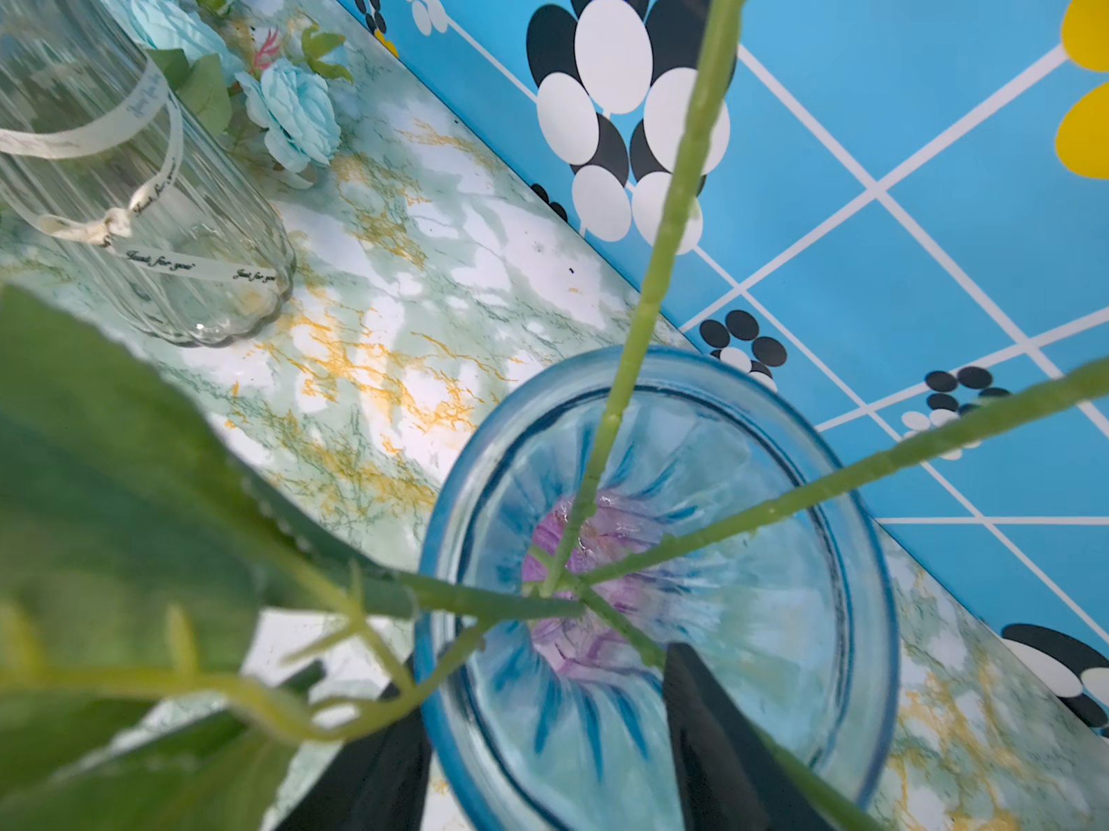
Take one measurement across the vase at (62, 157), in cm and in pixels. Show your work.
Real span ≈ 7.7 cm
Edge pixels: (9, 203), (160, 74)
Span in pixels = sqrt((160 - 9)^2 + (203 - 74)^2) = 199 px
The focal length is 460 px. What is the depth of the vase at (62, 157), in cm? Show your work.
Distance from the camera = focal length * real span / span in pixels = 460 * 7.7 / 199 = 17.8 cm
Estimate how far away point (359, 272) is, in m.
0.34
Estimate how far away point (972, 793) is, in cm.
32.1
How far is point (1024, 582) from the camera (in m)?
0.32
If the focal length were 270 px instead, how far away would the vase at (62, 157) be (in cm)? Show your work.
Distance from the camera = focal length * real span / span in pixels = 270 * 7.7 / 199 = 10.4 cm
